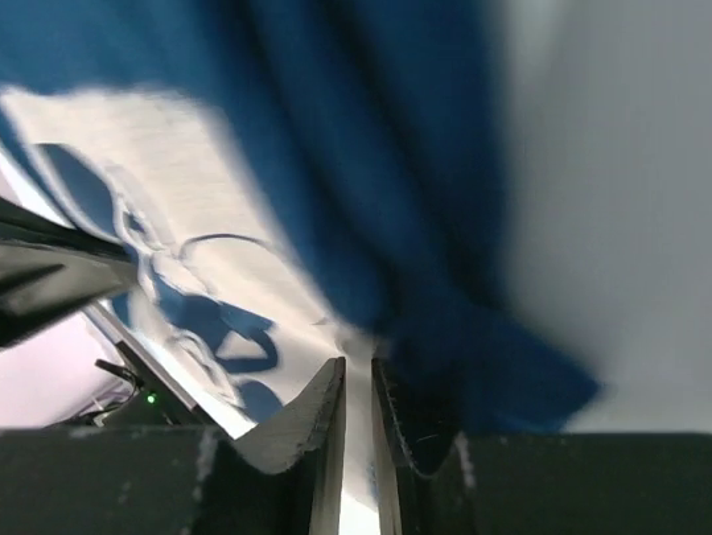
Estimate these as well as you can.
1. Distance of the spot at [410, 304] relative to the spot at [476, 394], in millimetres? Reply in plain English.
The spot at [476, 394] and the spot at [410, 304] sit about 26 millimetres from each other.
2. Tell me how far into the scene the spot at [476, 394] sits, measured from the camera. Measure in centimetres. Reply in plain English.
Relative to the camera, the spot at [476, 394] sits at a depth of 11.7 centimetres.
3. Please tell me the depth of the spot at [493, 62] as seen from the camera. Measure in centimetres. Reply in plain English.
The spot at [493, 62] sits 7.6 centimetres from the camera.
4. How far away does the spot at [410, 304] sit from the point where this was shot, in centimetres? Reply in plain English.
The depth of the spot at [410, 304] is 12.5 centimetres.
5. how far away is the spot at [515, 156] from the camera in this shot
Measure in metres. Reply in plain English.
The spot at [515, 156] has a depth from the camera of 0.084 metres.
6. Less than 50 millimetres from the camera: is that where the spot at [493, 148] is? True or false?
false
